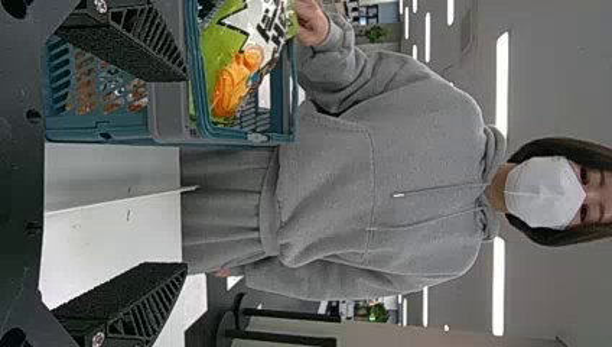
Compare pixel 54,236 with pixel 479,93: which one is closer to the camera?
pixel 54,236
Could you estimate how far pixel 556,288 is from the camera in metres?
2.7 metres
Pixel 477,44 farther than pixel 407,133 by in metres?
4.0 metres
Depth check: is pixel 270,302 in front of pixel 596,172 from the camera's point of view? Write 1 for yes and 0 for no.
0
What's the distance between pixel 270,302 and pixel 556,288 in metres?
2.8 metres
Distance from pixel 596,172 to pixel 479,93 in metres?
4.6 metres
